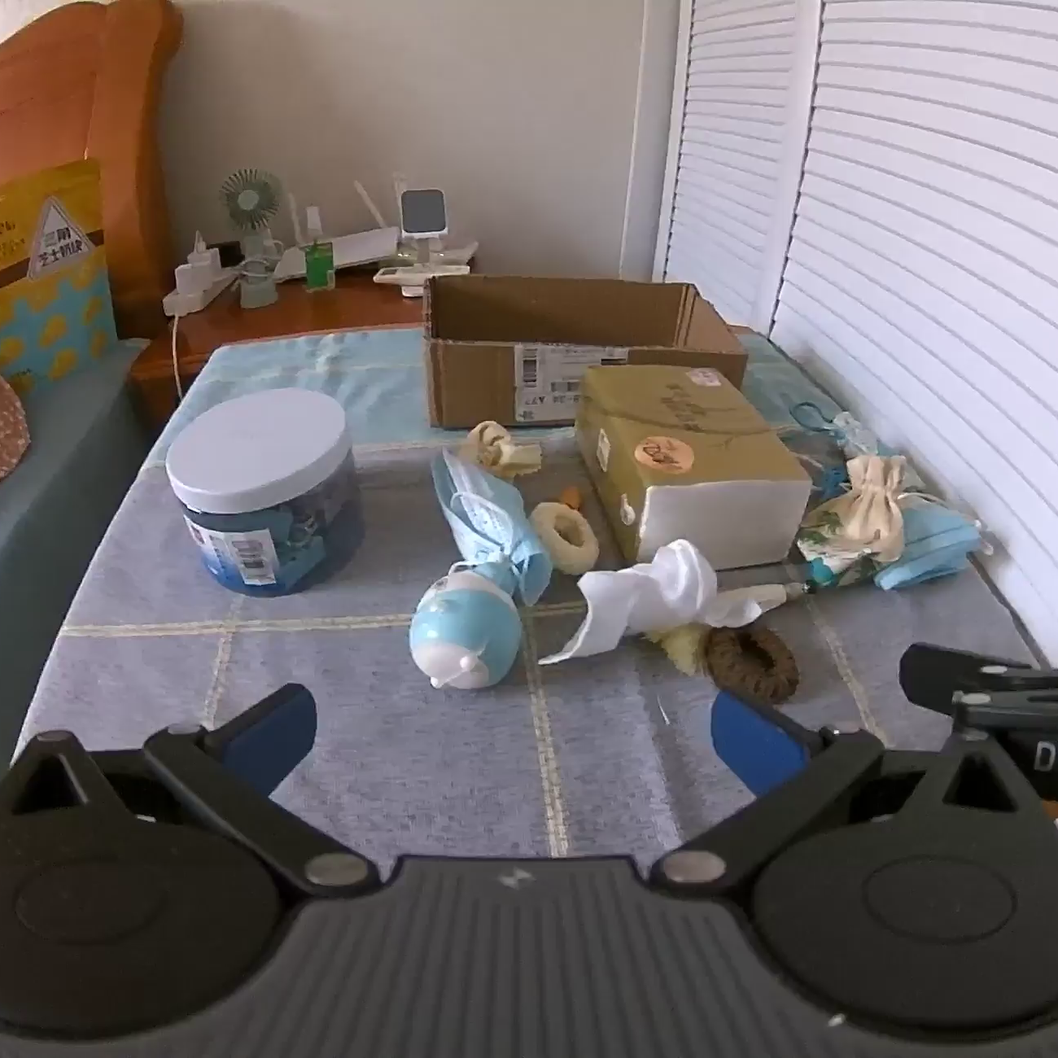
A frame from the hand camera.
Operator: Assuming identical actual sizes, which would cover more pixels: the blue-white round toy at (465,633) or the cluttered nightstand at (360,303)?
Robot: The blue-white round toy
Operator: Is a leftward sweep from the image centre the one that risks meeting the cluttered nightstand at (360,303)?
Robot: Yes
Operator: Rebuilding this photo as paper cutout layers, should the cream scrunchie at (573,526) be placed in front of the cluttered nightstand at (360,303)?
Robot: Yes
